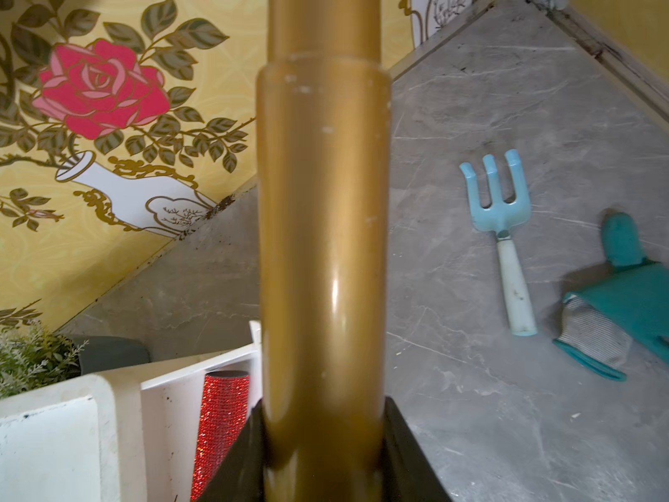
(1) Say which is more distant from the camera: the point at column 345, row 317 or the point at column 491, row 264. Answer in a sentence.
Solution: The farther one is the point at column 491, row 264.
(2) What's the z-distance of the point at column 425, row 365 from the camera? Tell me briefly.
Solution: 36.2 centimetres from the camera.
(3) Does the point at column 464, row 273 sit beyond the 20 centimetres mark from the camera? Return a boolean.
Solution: True
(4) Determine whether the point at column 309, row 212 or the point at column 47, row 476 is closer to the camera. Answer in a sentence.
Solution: The point at column 309, row 212 is nearer.
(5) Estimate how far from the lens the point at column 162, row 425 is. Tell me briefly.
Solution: Depth: 22.9 centimetres.
